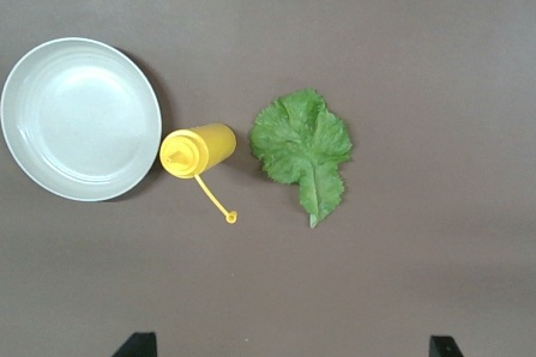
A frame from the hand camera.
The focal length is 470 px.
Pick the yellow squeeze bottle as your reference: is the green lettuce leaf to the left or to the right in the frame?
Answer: Right
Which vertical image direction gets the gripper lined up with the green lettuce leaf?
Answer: Up
